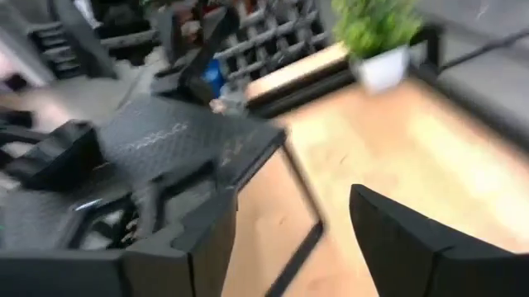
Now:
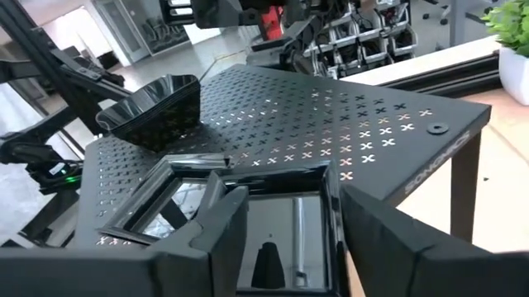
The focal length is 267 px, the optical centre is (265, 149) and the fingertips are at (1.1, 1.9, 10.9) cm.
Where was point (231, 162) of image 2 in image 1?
[131, 195]
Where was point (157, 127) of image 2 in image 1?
[67, 171]
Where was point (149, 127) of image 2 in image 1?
[60, 173]
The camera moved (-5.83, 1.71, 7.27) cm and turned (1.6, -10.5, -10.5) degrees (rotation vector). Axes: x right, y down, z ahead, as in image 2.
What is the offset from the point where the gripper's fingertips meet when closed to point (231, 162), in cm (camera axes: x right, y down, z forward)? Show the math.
In image 1: (131, 195)
Lens distortion: small
With the camera's turn undone = (131, 195) rotated by (-1.6, 10.5, 10.5) degrees = (181, 180)
Parallax in x = 181 − 231 = -50 px
Pixels from centre = 181 − 265 = -84 px
Depth = (focal length × move right − pixels from centre × move ahead) ÷ parallax = (267 × (-5.83) − (-84) × 7.27) ÷ (-50) = (-1556.61 − (-610.68)) ÷ (-50) = -945.93 ÷ (-50) = 18.9 cm
Right of the camera = (x − centre x) × depth ÷ focal length = (231 − 265) × 18.9 ÷ 267 = -2.4 cm
Down from the camera = (y − centre y) × depth ÷ focal length = (162 − 149) × 18.9 ÷ 267 = 0.9 cm
Offset = (right, down, depth) − fingertips = (-2.4, 0.9, 18.9) − (1.1, 1.9, 10.9) = (-3.5, -1.0, 8.0) cm
Would the fingertips close on that exact spot? no
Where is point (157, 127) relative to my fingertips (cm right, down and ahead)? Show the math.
In image 1: (67, 171)
Lens distortion: small, but there's too little parallax to triangulate reliably
Depth by eye ≈ 23.6 cm
Right of the camera = (x − centre x) × depth ÷ focal length = (157 − 265) × 23.6 ÷ 267 = -9.5 cm
Down from the camera = (y − centre y) × depth ÷ focal length = (127 − 149) × 23.6 ÷ 267 = -1.9 cm
Offset = (right, down, depth) − fingertips = (-9.5, -1.9, 23.6) − (1.1, 1.9, 10.9) = (-10.6, -3.8, 12.7) cm
Would the fingertips close on that exact spot? no
